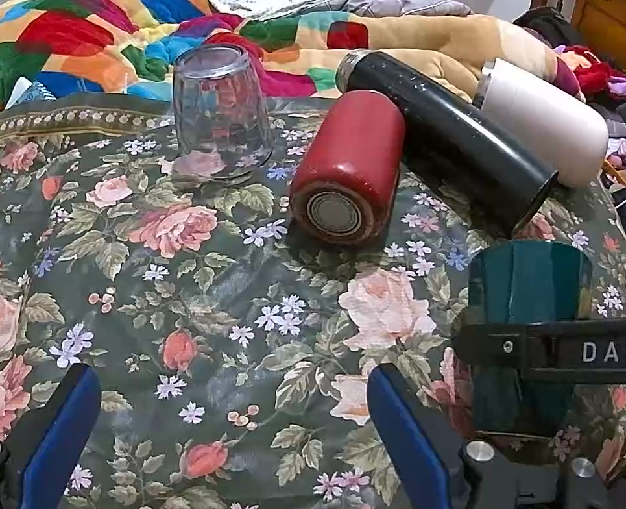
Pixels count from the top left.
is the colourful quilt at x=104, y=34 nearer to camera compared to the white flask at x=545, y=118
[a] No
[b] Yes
[a] No

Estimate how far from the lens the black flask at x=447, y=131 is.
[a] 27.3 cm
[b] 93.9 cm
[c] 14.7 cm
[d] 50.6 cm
[a] 27.3 cm

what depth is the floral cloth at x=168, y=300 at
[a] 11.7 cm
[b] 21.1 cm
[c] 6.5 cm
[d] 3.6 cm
[b] 21.1 cm

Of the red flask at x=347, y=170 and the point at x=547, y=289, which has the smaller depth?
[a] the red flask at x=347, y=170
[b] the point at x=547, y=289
[b] the point at x=547, y=289

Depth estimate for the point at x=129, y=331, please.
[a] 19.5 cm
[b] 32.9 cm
[a] 19.5 cm

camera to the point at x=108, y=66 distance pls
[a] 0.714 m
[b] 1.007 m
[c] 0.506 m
[c] 0.506 m

